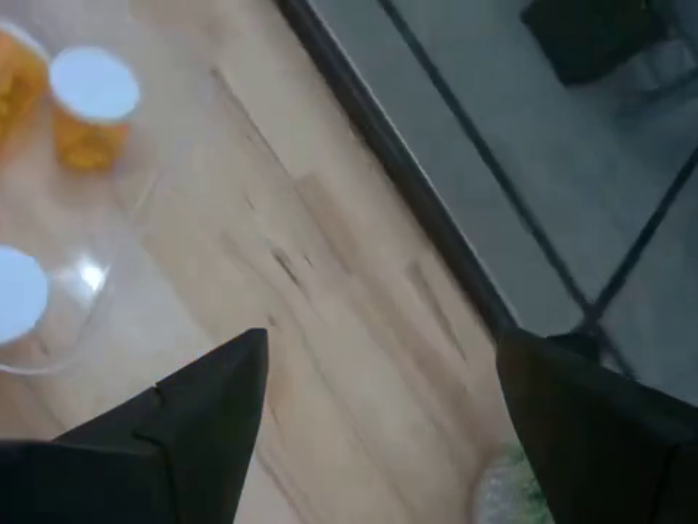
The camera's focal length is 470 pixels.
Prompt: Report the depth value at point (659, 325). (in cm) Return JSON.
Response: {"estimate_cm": 229.2}

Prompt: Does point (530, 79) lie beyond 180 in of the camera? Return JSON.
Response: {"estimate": false}

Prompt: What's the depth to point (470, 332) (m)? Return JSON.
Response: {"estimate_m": 0.445}

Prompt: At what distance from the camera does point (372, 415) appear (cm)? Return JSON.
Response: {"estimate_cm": 36.7}

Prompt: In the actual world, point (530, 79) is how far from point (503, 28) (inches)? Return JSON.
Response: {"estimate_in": 11.1}

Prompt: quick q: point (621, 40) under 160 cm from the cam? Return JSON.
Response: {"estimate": false}

